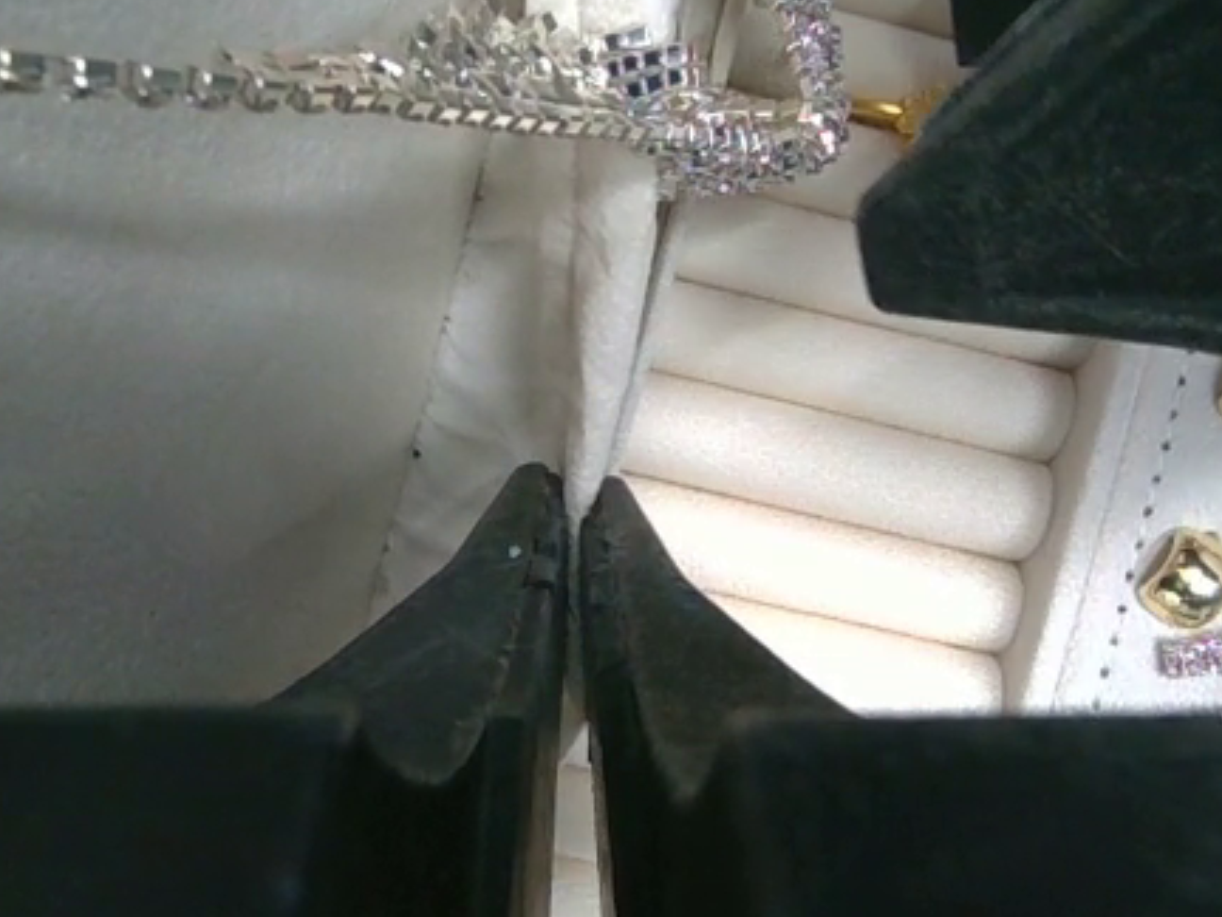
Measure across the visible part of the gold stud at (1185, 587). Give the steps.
Real span ≈ 1.3 cm
Edge pixels: (1163, 622), (1218, 539)
Span in pixels = √((1218 - 1163)² + (622 - 539)²) = 100 px
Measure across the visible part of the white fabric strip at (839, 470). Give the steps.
Real span ≈ 1.3 cm
Edge pixels: (829, 516), (852, 420)
Span in pixels = √((852 - 829)² + (516 - 420)²) = 99 px
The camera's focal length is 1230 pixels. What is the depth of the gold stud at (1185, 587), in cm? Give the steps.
Depth = focal length × real span / span in pixels = 1230 × 1.3 / 100 = 16.0 cm
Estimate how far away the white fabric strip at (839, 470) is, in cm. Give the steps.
Depth = focal length × real span / span in pixels = 1230 × 1.3 / 99 = 16.2 cm
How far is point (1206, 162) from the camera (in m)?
0.088
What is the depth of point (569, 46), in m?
0.118
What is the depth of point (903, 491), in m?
0.166
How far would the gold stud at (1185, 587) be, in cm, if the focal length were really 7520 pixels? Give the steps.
Depth = focal length × real span / span in pixels = 7520 × 1.3 / 100 = 97.8 cm
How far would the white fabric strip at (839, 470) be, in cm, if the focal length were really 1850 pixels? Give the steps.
Depth = focal length × real span / span in pixels = 1850 × 1.3 / 99 = 24.3 cm
